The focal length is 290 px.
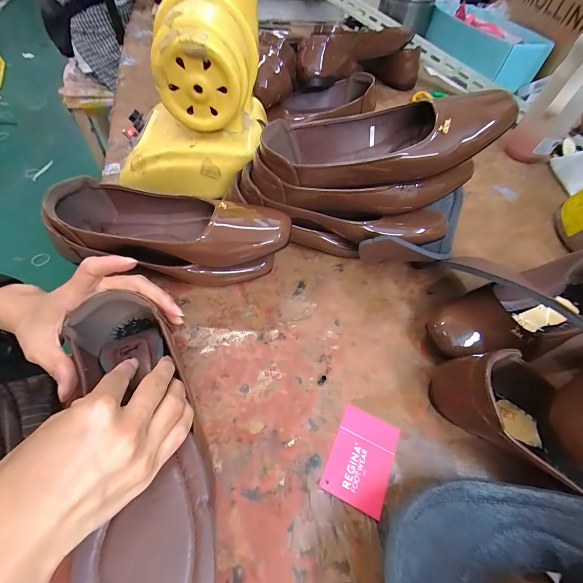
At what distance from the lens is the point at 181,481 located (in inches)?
7.98

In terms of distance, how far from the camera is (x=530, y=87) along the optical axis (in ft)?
2.096

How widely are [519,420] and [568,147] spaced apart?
22.17 inches

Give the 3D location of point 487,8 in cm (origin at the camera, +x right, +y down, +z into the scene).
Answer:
(46.7, -67.3, 70.4)

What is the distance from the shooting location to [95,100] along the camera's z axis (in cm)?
99.9

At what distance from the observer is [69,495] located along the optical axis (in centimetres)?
15.3

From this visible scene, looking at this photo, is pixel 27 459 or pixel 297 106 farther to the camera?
pixel 297 106

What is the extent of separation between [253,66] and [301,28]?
653mm

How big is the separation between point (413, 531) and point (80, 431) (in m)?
0.225

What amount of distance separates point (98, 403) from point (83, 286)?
0.380ft

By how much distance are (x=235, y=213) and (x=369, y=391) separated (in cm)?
23.2

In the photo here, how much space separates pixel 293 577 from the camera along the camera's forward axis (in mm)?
213

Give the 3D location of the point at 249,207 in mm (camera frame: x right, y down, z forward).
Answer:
(-46, -93, 323)

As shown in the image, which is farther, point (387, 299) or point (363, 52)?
point (363, 52)

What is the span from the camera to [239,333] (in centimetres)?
32.5

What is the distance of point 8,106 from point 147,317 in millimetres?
2534

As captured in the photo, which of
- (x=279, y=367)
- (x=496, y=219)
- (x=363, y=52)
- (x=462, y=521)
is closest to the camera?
(x=462, y=521)

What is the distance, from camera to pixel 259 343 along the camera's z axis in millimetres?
319

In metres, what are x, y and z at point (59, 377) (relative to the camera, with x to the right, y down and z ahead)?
(-0.181, 0.067, 0.228)

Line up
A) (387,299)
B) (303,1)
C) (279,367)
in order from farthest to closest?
1. (303,1)
2. (387,299)
3. (279,367)

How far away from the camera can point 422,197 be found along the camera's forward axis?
13.19 inches

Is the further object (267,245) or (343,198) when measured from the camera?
(343,198)

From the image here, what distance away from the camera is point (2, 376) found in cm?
32.2
